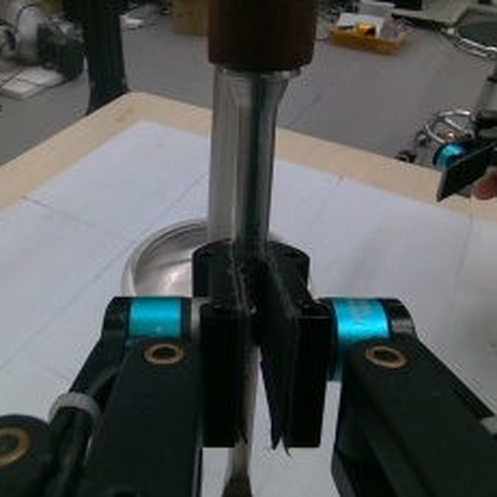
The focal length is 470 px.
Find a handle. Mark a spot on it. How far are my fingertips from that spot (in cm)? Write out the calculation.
Where the fingertips would meet: pixel (239, 289), depth ≈ 11.4 cm
Handle: pixel (261, 29), depth ≈ 7.8 cm
Ahead = object depth - fingertip depth = 7.8 - 11.4 = -3.6 cm
Right of the fingertips ≈ 0.1 cm
Down from the fingertips ≈ -4.6 cm
Total distance = √(ahead² + right² + down²) = √((-3.6)² + 0.1² + (-4.6)²) = 5.8 cm
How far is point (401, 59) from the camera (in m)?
2.48
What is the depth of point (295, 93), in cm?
212.3
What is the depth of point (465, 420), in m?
0.06
